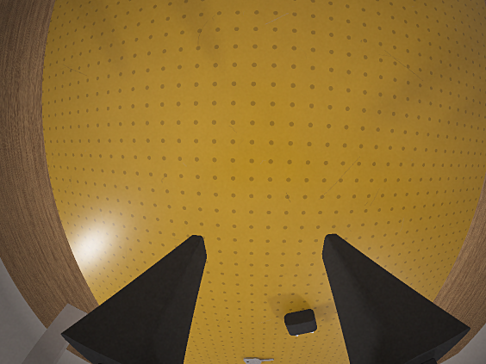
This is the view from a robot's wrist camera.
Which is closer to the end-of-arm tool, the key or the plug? The plug
